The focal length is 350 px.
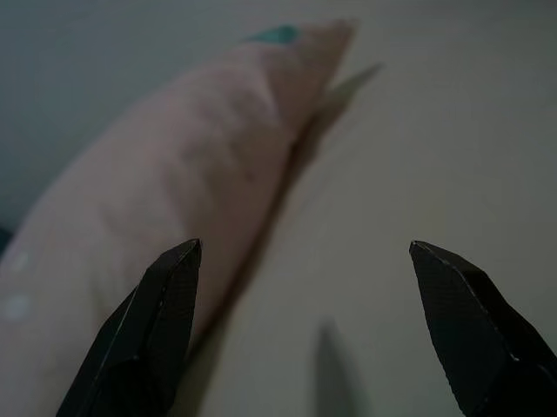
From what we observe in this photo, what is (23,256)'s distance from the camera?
198 millimetres

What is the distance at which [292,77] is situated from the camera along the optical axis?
0.33m

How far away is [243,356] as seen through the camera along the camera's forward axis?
0.668ft

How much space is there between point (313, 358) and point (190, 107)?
0.20 metres

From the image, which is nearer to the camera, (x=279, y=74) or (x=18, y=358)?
(x=18, y=358)

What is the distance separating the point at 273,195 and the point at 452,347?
0.770 feet

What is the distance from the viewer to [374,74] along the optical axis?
0.42 m

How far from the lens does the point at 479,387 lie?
0.243 feet

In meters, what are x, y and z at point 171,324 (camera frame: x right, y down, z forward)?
(-0.025, 0.028, 0.081)

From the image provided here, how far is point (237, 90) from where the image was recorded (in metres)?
0.29

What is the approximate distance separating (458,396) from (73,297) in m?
0.17

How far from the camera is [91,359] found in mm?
67

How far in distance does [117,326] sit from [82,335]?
12.2 cm

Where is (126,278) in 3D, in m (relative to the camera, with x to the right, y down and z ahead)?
(-0.082, 0.040, 0.190)

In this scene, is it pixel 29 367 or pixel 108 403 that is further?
pixel 29 367

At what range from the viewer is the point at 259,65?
12.32 inches

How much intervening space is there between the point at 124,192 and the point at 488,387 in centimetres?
20.5

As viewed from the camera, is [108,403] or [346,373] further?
[346,373]

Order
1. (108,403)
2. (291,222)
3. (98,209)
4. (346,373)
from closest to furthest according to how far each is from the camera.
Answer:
(108,403) → (346,373) → (98,209) → (291,222)

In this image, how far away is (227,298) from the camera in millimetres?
257

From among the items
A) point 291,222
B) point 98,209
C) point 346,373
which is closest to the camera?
point 346,373

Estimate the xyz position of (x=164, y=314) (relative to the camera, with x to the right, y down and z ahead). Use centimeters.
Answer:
(-2.5, 2.5, 7.8)

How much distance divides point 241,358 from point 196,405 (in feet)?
0.12
